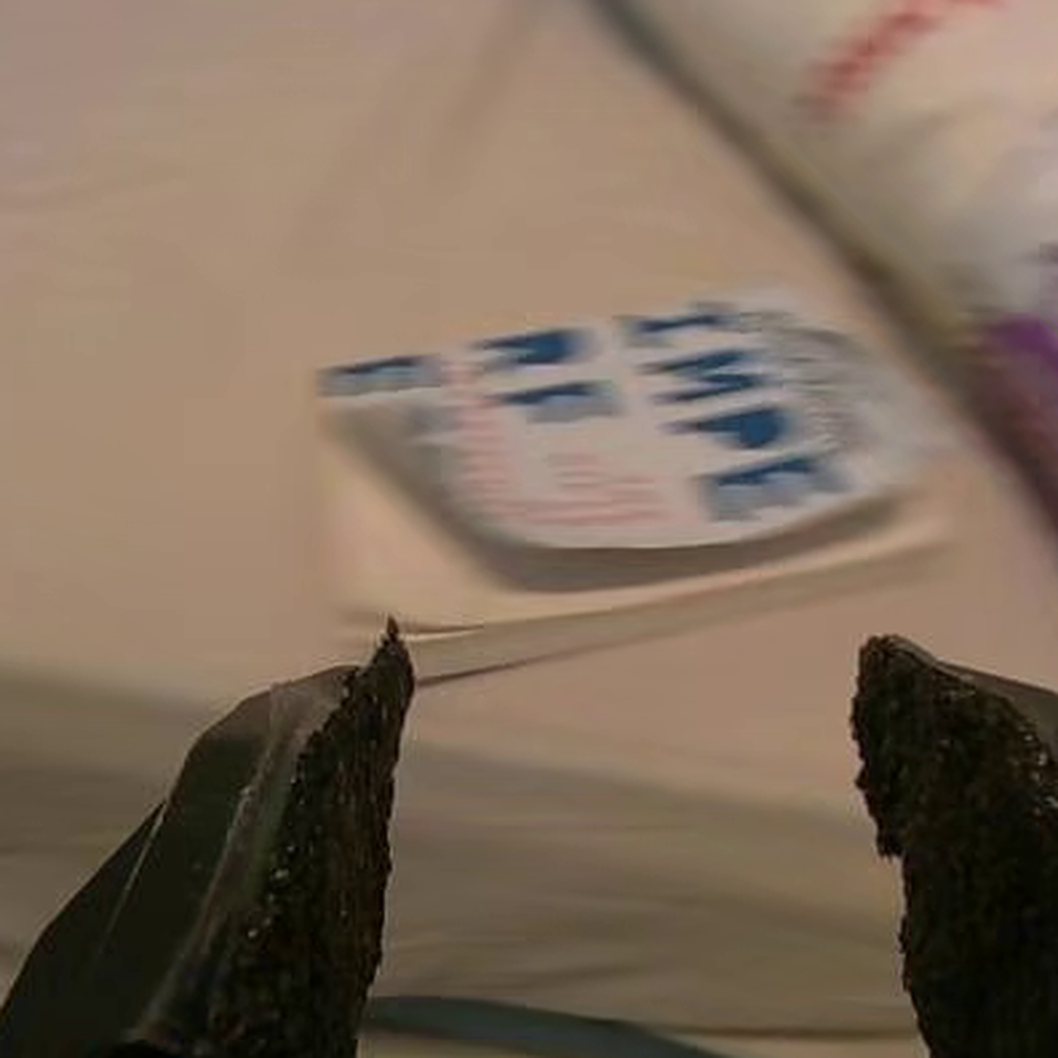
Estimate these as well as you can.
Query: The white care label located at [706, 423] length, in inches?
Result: Around 7.5 inches.
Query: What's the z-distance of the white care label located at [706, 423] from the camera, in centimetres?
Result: Around 40.6 centimetres.
